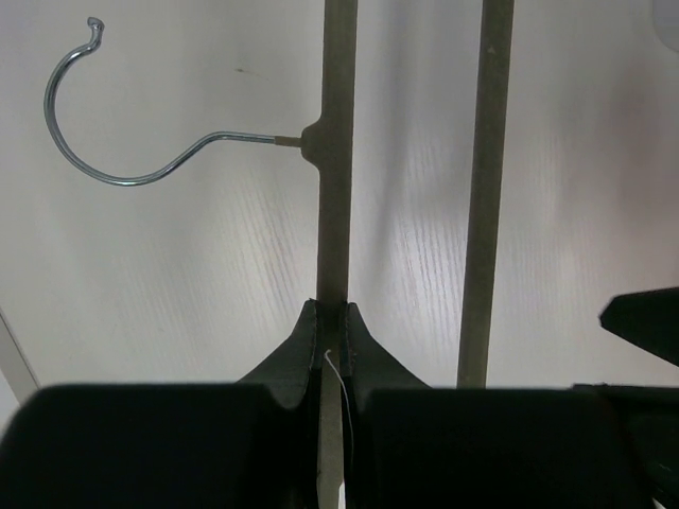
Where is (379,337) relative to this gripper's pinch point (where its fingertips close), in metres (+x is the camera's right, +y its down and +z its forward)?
(0.031, 0.040, 0.162)

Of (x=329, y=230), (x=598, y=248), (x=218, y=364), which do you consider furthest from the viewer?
(x=218, y=364)

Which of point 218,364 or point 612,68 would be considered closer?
point 612,68

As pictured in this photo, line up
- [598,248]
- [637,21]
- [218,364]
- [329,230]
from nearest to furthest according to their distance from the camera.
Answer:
[329,230] < [637,21] < [598,248] < [218,364]

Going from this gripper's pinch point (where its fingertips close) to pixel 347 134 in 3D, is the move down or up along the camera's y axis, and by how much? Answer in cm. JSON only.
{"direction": "up", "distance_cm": 6.4}

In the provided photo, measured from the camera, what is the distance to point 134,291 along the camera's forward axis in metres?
0.304

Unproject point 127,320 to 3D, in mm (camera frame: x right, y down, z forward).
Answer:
(-161, 47, 311)

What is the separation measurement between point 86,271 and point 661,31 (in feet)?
1.356

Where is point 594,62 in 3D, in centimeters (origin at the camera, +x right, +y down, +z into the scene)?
(15.9, -12.3, 25.7)

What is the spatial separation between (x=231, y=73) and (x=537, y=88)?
195mm

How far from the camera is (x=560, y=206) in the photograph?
0.282 m

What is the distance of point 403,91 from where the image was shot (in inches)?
10.37

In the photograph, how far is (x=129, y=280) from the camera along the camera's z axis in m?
0.302

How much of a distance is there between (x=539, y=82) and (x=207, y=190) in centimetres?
22.8

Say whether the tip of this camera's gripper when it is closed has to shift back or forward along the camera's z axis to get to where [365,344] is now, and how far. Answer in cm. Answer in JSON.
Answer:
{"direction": "back", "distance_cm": 4.8}

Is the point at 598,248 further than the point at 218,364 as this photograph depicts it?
No

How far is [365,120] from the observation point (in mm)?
269

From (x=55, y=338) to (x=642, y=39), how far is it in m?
0.456

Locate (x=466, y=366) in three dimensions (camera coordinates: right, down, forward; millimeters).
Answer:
(51, 44, 170)

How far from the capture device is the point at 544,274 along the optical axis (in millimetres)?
295

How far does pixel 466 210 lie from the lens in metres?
0.284

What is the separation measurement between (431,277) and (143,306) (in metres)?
0.214

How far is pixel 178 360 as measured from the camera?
12.57 inches

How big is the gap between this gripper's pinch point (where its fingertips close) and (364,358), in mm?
58

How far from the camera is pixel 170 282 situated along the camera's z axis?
30.2 cm

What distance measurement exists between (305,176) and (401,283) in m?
0.102
